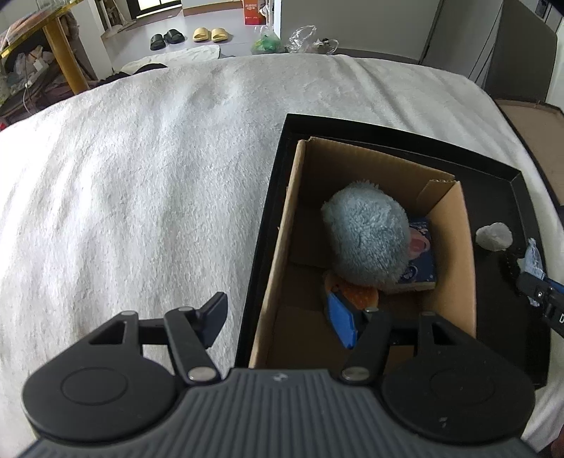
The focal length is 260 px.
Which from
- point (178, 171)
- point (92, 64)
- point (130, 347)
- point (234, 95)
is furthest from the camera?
point (92, 64)

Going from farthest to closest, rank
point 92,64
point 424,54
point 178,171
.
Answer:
point 424,54 → point 92,64 → point 178,171

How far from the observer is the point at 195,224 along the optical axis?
282 mm

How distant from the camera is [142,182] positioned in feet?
1.031

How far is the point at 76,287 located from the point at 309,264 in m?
0.278

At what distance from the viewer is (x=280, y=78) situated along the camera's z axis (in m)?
0.415

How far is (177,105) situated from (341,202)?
14.10 inches

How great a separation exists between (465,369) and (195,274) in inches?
9.58

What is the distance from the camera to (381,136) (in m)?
0.320

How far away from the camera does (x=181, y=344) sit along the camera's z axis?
0.074 meters

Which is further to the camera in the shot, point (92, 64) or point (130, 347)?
point (92, 64)

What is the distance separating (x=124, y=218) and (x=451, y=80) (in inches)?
27.87

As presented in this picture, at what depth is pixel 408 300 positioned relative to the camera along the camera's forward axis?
0.226 m

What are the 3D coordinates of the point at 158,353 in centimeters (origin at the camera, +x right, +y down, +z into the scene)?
(-11.5, 11.5, 21.3)

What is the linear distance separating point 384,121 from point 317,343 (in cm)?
34.2

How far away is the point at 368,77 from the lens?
0.419 meters

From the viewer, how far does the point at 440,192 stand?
20.9cm

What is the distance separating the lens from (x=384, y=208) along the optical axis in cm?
18.3

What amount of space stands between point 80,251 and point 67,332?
0.107m

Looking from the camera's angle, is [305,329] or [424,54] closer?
[305,329]

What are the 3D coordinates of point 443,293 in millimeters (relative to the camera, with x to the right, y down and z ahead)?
(142, 52, 189)

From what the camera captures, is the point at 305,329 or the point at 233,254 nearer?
the point at 305,329

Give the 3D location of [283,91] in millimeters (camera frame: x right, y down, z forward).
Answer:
(8, -243, 400)
